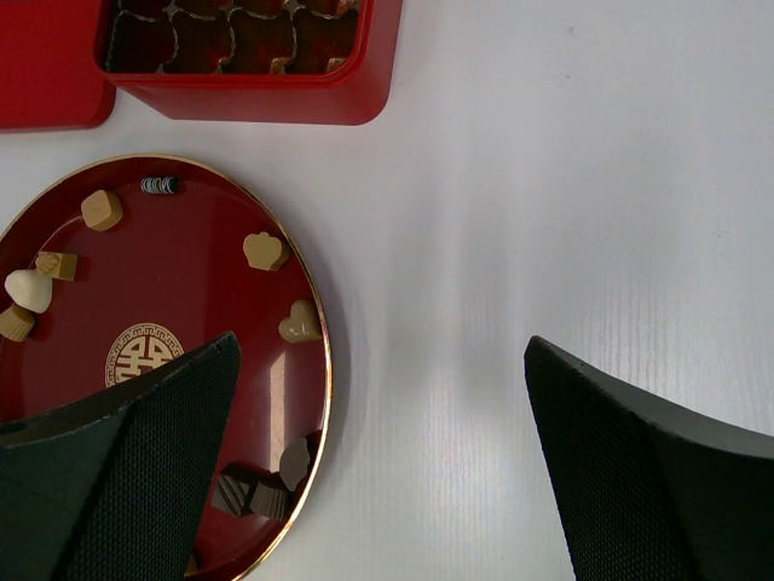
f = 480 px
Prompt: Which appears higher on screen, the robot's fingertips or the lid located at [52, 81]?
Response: The lid located at [52, 81] is higher in the photo.

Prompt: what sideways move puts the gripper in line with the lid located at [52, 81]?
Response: Roughly 27.3cm to the left for the lid located at [52, 81].

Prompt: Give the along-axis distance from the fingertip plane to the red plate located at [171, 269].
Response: Something like 14.5cm.

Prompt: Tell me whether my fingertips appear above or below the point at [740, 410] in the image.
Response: The fingertips appear above the point at [740, 410] in the image.

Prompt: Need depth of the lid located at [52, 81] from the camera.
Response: About 38.3cm.

